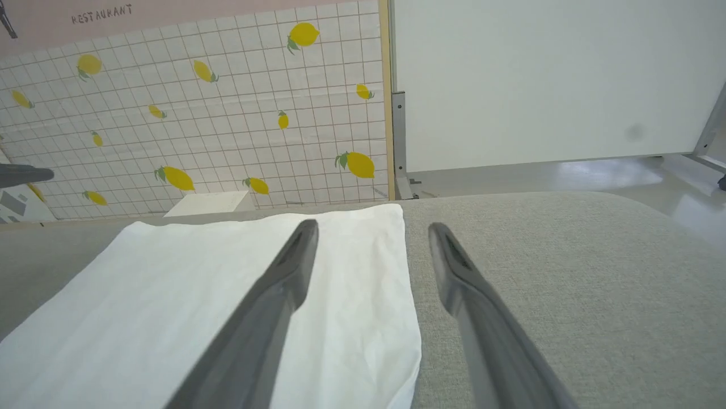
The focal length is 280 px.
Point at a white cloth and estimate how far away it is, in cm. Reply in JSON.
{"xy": [104, 350], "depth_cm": 19.9}
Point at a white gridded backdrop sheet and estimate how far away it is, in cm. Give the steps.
Position in the image: (218, 138)
Edges: (185, 23), (197, 193)
Apparent span = sqrt((197 - 185)^2 + (193 - 23)^2) = 170 px
Actual span: about 49.4 cm
Distance = focal length * actual span / apparent span = 280 * 49.4 / 170 = 81.4 cm
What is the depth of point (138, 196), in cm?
94.3
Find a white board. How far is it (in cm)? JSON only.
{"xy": [540, 80], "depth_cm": 86.5}
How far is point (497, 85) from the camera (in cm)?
87.7
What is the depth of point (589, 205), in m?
0.32
